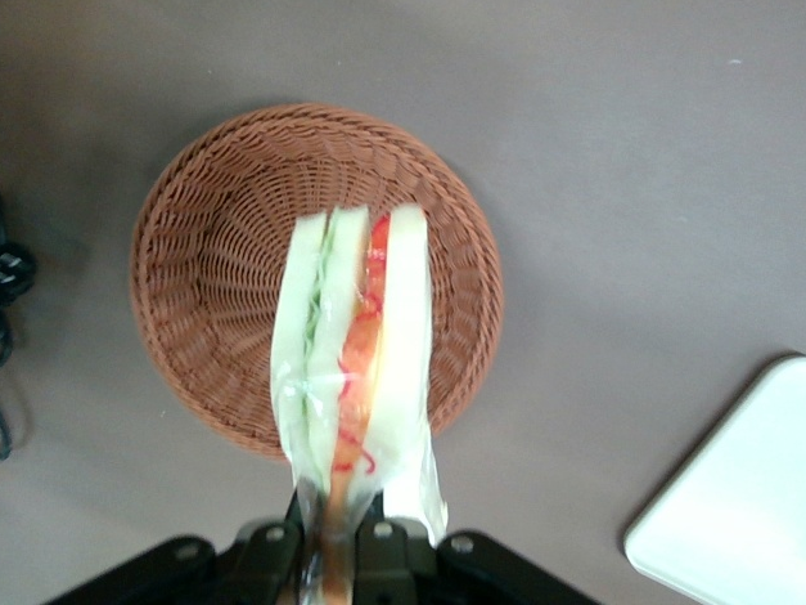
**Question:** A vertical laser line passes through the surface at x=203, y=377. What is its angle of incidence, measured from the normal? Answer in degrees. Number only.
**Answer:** 55

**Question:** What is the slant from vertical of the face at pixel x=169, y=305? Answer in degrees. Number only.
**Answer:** 31

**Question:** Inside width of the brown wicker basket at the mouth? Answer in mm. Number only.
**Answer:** 265

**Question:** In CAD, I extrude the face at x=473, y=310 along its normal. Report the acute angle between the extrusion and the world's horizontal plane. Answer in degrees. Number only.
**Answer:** 25

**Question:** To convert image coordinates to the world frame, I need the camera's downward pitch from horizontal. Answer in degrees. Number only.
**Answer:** 73

